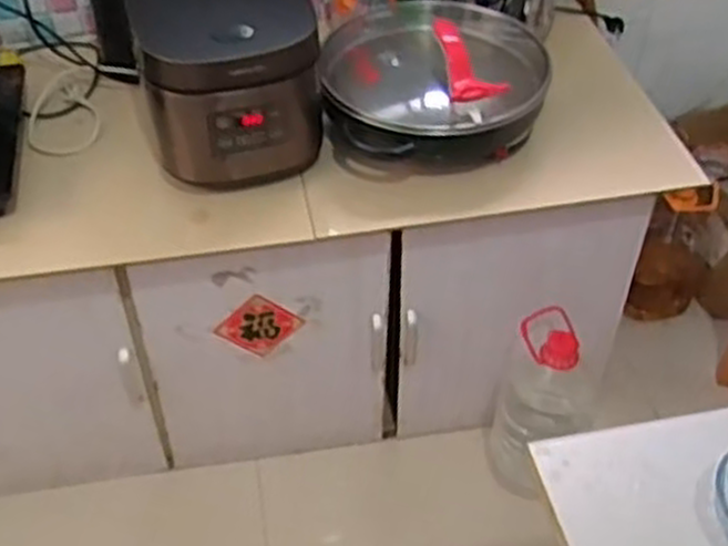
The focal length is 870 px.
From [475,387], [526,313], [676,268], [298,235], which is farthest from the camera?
[676,268]

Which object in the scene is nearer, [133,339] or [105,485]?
[133,339]

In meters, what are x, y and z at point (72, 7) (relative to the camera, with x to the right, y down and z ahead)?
(-0.556, -0.507, 1.655)

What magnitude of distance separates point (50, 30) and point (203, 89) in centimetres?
56.7

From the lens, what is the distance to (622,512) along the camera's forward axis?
788mm

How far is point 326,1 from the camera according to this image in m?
1.702

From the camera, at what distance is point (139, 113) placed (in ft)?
4.925

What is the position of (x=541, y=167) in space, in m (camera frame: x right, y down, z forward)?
(0.289, -0.172, 1.430)

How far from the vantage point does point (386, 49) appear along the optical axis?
1556mm

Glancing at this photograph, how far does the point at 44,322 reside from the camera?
143.3 cm

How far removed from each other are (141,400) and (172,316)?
0.810 feet

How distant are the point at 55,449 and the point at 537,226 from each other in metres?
1.001

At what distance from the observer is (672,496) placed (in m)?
0.796

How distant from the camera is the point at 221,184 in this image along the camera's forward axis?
135.4cm

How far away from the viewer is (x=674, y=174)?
1396 mm

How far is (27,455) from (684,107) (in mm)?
1652

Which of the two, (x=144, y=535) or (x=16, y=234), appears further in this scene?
(x=144, y=535)

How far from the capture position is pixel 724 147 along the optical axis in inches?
86.59

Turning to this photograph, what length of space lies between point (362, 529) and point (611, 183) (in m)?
0.810

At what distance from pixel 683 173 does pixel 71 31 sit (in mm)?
1151

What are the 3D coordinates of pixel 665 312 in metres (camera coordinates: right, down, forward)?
(0.743, 0.098, 2.163)

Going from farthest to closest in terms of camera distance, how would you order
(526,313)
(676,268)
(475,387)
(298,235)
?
(676,268), (475,387), (526,313), (298,235)

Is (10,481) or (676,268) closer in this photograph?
(10,481)
